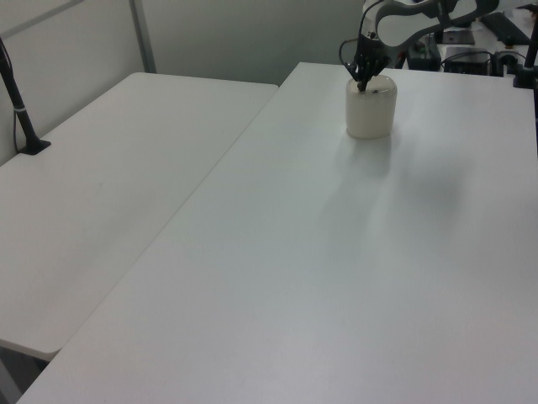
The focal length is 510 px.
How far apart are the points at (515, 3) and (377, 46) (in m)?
0.351
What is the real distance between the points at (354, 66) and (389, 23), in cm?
25.0
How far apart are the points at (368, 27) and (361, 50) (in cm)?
7.7
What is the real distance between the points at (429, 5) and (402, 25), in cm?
6.6
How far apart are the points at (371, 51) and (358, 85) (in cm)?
13.6
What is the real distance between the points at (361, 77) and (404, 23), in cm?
30.7
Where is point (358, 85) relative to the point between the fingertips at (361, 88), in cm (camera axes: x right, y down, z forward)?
-1.2, -0.5, -1.8
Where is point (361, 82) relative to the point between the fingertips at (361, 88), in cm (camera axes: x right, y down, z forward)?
-0.8, -1.0, -3.3
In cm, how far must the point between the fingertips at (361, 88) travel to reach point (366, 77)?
5.0
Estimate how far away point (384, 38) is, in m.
1.079
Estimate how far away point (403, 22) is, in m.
1.037
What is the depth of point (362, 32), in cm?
121.9
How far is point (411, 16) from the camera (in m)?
1.025
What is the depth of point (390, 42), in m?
1.076
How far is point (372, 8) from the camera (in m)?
1.160
